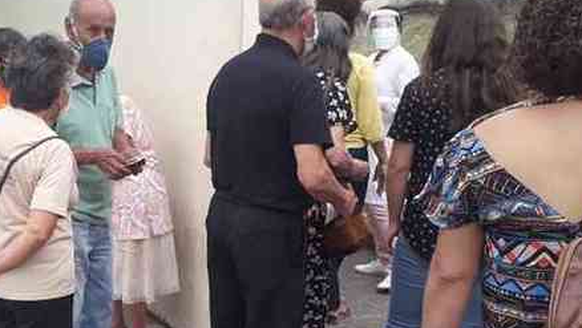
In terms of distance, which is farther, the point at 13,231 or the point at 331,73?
the point at 331,73

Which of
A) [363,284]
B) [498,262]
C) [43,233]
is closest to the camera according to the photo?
[498,262]

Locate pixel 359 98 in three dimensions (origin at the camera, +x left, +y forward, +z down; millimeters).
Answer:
(-344, 4640, -329)

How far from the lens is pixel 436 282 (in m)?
2.01

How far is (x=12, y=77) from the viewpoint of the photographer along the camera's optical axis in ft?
10.1

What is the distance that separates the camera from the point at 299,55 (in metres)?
3.28

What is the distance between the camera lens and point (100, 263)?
3957 mm

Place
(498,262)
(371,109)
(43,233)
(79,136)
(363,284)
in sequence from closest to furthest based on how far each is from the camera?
(498,262), (43,233), (79,136), (371,109), (363,284)

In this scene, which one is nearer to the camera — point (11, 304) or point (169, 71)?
point (11, 304)

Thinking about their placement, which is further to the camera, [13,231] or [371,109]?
[371,109]

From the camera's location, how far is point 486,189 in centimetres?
185

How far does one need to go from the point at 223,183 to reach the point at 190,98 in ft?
5.34

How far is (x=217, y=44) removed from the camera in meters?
4.50

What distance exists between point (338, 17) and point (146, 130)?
122 cm

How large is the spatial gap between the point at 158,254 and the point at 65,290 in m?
1.71

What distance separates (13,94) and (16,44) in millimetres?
205

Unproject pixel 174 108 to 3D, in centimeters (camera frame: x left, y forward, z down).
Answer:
(65, 500, -31)

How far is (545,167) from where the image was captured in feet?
5.94

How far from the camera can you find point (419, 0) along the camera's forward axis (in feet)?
35.2

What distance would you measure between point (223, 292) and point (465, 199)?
1.57 meters

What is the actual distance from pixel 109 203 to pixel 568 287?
2605mm

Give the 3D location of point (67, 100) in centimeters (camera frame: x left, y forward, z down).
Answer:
(81, 323, -23)

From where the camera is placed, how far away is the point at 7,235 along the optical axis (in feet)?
9.86
